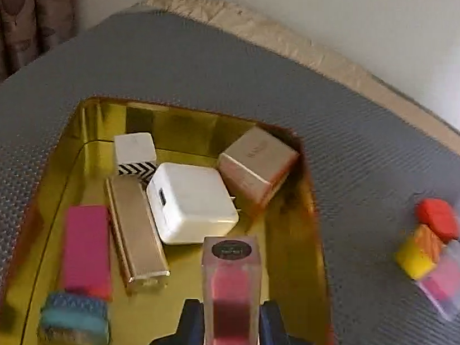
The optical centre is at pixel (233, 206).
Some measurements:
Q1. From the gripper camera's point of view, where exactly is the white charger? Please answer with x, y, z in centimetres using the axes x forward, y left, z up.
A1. [23.8, 2.6, 1.0]

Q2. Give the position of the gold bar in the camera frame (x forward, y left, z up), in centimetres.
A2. [22.9, 6.4, -1.0]

